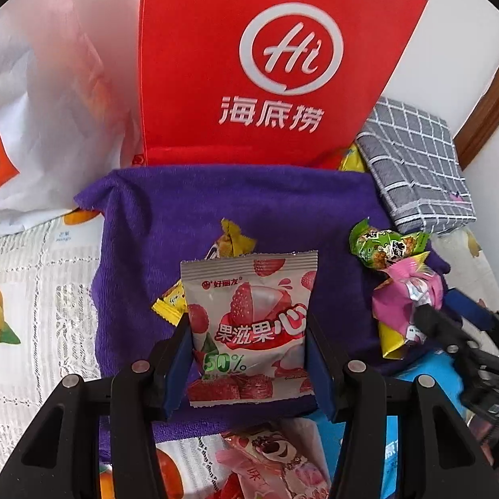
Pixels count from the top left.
(1) Does the strawberry gummy packet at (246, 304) have a width below 3cm? Answer in JSON.
Solution: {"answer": false}
(2) To bring the strawberry gummy packet over to the purple towel at (164, 215), does the robot need to move it down or up in the image? Answer in JSON.
Solution: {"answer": "up"}
(3) Please say whether the white Miniso bag at (52, 147) appears left or right of the purple towel at (164, 215) in the photo. Answer in JSON.
Solution: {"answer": "left"}
(4) Which is true of the red paper bag at (259, 71) compared with the strawberry gummy packet: it is farther from the camera, or it is closer to the camera? Answer in JSON.
Solution: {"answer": "farther"}
(5) On the image's horizontal axis, does the red paper bag at (259, 71) fall left or right of the white Miniso bag at (52, 147)? Answer in JSON.
Solution: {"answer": "right"}
(6) To place the strawberry gummy packet at the purple towel at (164, 215), which direction across the image would it travel, left or right? Answer in JSON.
Solution: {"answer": "left"}
(7) To reach the strawberry gummy packet in this image, which way should the red paper bag at (259, 71) go vertically? Answer in JSON.
Solution: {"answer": "down"}
(8) To end up at the purple towel at (164, 215), does the white Miniso bag at (52, 147) have to move farther from the camera or closer to it? Answer in JSON.
Solution: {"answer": "farther"}
